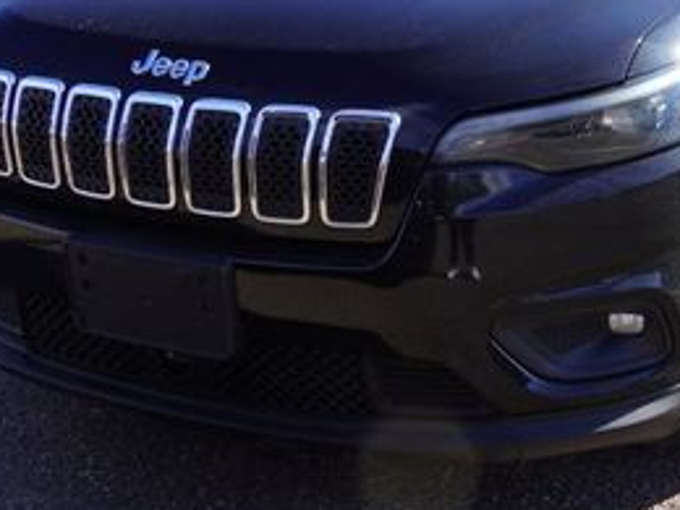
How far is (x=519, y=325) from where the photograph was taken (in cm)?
232

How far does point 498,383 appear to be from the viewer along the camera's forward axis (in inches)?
92.7

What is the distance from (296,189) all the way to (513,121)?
1.37ft

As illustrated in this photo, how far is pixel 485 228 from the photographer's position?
2.25m

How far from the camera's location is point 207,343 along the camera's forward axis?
2.47 m

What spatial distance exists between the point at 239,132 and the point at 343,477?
3.38 ft

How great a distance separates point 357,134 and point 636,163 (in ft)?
1.70

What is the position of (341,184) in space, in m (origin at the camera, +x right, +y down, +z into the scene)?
(0.00, -0.13, 2.30)

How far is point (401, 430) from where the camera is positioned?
7.92ft

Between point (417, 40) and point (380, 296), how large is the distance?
1.60 feet

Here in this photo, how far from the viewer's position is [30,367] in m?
2.81

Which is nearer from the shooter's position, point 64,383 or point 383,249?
point 383,249

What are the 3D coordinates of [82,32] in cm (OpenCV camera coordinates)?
(-52, -45, 262)

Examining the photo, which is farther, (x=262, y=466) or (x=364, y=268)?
(x=262, y=466)

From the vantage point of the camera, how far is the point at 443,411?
95.2 inches

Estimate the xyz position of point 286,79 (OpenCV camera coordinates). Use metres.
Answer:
(-0.10, -0.33, 2.34)

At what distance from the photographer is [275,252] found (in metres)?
2.40

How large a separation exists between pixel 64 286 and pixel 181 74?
0.51 m

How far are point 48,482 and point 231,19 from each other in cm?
123

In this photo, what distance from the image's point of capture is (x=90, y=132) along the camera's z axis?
253 cm
